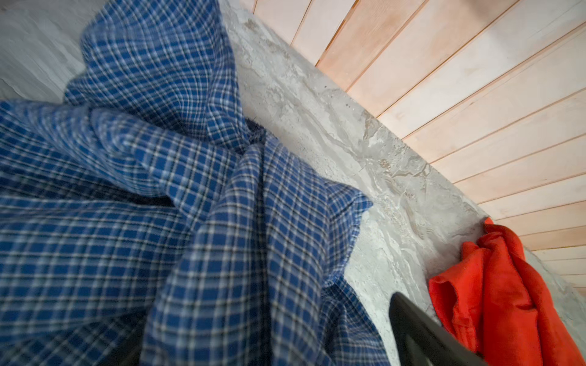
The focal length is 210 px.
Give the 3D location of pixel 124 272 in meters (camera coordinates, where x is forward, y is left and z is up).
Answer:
(0.085, 0.068, -0.033)

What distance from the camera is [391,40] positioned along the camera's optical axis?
27.5 cm

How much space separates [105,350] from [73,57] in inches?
8.48

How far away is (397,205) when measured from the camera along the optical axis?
0.959 ft

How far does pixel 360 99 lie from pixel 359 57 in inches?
2.47

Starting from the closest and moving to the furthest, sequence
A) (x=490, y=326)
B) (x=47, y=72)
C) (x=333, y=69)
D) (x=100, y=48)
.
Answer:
(x=100, y=48)
(x=47, y=72)
(x=490, y=326)
(x=333, y=69)

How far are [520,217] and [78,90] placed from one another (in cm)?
66.5

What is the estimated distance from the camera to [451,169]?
38.7cm

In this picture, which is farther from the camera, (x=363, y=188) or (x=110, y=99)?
(x=363, y=188)

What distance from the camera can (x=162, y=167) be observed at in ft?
0.28

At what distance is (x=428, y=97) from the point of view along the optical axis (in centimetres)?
31.0

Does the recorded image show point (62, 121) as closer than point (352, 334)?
Yes

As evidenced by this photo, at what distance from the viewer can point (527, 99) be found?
10.69 inches

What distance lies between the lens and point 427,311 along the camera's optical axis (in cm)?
25.5

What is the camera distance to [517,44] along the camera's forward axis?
238 mm

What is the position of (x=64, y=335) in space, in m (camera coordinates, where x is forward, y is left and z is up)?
(0.081, 0.088, -0.055)

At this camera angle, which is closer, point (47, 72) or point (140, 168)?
point (140, 168)

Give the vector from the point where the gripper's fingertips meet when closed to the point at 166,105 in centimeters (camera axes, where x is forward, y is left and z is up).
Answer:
(3.5, 7.6, 9.9)

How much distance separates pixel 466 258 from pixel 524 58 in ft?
0.79

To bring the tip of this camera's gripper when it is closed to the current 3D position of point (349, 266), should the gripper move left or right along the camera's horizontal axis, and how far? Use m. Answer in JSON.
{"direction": "right", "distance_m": 0.068}

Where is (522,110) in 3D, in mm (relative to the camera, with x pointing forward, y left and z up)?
(282, -323, 100)

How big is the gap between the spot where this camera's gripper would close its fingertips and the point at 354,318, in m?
0.09

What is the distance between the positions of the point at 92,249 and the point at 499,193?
22.46 inches

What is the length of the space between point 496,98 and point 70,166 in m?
0.45

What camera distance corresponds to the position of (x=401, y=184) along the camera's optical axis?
0.31 metres

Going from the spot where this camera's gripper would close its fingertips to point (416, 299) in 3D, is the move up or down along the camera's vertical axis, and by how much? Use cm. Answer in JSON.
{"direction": "down", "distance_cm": 7.8}

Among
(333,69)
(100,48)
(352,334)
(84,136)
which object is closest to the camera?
(84,136)
